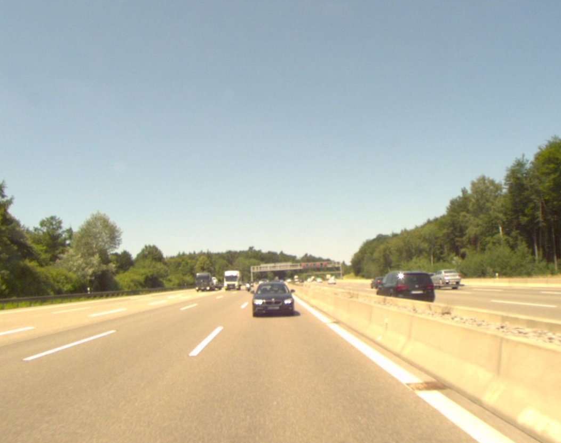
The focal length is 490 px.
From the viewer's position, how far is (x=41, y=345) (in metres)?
13.1

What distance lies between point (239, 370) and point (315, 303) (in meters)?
18.6

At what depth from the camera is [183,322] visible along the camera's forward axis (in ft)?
63.4

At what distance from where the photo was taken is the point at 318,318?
19090mm

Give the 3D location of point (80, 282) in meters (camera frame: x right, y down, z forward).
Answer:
(-25.47, 7.97, 60.03)

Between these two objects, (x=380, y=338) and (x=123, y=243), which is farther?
(x=123, y=243)

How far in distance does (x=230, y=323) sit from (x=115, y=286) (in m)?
57.5

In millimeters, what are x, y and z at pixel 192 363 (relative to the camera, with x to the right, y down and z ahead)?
(-1817, 2908, 9465)

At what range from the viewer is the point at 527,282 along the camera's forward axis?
4700 centimetres

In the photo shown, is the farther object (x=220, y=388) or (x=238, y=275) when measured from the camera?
(x=238, y=275)

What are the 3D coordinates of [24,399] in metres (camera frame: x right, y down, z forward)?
(-3.86, 2.67, 6.86)

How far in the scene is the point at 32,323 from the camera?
68.4 ft

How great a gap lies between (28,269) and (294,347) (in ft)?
145

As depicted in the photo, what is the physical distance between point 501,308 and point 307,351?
545 inches

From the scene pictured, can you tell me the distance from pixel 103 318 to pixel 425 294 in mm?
14688

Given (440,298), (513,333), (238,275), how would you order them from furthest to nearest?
(238,275), (440,298), (513,333)

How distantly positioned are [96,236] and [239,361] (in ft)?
198

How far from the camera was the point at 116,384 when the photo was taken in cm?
782

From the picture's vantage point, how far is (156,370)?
897 centimetres

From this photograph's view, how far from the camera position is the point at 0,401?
265 inches

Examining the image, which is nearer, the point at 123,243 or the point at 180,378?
the point at 180,378

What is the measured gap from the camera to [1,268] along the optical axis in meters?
43.7

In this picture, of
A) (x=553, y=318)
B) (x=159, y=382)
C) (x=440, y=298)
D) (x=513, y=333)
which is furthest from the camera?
(x=440, y=298)
